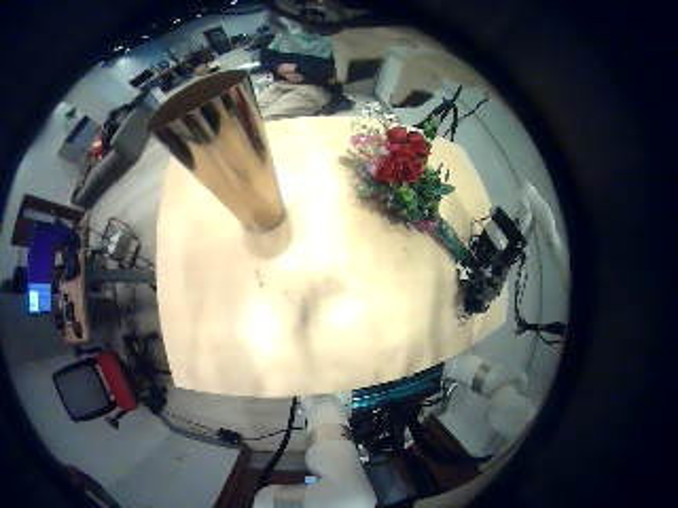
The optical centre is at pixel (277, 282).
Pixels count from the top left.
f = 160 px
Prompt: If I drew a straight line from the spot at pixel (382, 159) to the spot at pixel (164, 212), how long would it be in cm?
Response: 55.0

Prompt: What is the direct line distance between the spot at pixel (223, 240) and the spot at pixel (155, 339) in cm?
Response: 145.5

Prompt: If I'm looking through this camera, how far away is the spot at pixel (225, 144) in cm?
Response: 10.6

